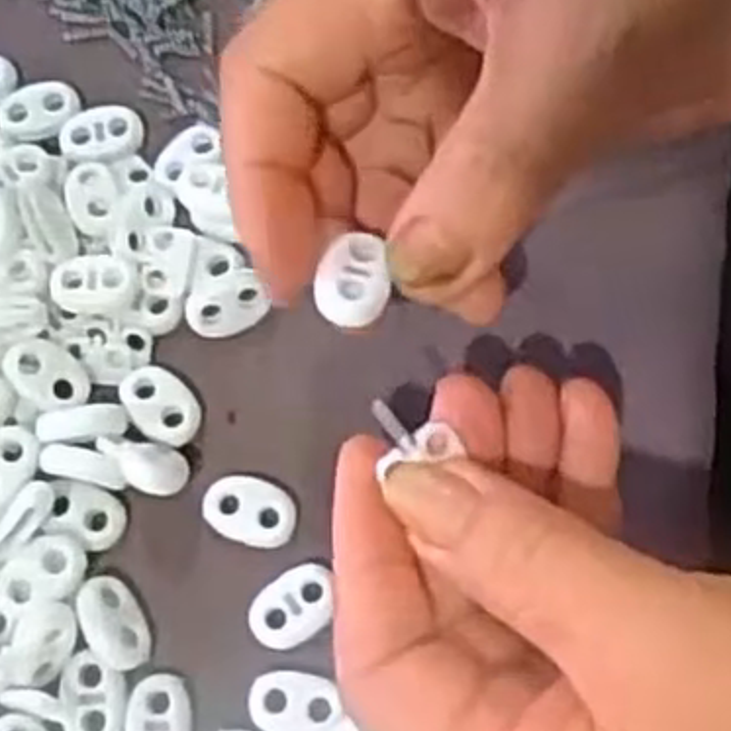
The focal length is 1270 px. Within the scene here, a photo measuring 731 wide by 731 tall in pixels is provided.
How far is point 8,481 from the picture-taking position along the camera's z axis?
0.304 m

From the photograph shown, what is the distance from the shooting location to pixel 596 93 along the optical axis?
23.5cm

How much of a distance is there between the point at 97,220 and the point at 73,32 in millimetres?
61

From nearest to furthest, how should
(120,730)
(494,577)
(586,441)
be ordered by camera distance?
(494,577), (586,441), (120,730)

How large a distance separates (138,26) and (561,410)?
0.539 ft

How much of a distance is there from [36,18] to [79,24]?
0.013 metres

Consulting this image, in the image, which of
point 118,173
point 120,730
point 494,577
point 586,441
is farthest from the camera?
point 118,173

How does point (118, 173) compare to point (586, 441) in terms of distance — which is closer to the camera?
point (586, 441)

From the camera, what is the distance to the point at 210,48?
1.126 feet

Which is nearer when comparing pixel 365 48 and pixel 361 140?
pixel 365 48

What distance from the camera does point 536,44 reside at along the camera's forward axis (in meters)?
0.235

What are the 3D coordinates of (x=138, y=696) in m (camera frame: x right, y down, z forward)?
(-0.052, 0.076, 0.297)

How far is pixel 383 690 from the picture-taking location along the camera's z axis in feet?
0.797

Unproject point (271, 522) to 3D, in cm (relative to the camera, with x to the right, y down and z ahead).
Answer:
(-2.3, 3.7, 30.6)

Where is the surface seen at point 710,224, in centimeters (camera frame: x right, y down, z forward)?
(8.7, -3.6, 32.0)

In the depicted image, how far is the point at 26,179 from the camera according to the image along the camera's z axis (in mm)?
326

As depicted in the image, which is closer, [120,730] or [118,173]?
[120,730]

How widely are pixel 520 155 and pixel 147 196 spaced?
122 mm

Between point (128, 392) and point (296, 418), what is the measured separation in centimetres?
4.2

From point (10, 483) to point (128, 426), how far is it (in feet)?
0.100

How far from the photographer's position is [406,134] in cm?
28.0

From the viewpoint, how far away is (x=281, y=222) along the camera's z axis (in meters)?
0.254

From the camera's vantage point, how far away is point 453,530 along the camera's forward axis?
0.248 meters
